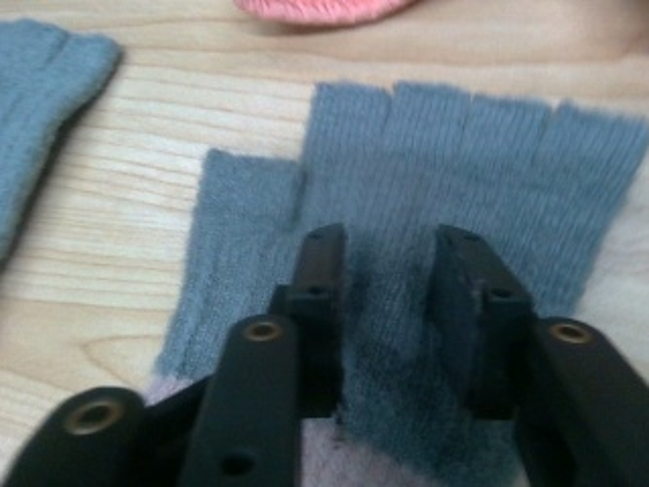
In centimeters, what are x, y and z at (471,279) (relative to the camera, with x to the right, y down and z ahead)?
(2.5, 0.6, 7.5)

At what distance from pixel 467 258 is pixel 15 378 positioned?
134 millimetres

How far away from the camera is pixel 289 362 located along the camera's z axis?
6.4 cm

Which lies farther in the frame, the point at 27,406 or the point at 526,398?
the point at 27,406

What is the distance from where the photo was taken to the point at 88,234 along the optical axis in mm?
147

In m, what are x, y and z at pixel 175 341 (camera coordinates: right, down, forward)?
(-0.036, 0.024, 0.110)

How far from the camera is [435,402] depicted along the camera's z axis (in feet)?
0.289

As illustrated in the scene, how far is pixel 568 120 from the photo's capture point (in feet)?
0.409

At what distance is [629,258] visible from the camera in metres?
0.112

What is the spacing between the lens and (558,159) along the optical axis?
0.103 m

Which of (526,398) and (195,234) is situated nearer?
(526,398)

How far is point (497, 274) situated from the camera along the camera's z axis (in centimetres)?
7.5

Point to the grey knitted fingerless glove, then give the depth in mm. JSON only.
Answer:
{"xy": [483, 153], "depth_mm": 105}

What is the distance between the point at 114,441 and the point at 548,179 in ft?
0.317

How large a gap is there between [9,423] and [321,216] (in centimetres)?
10.7

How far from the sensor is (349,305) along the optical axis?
0.097 meters

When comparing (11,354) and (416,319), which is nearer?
(416,319)

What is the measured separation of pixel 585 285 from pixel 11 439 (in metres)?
0.158
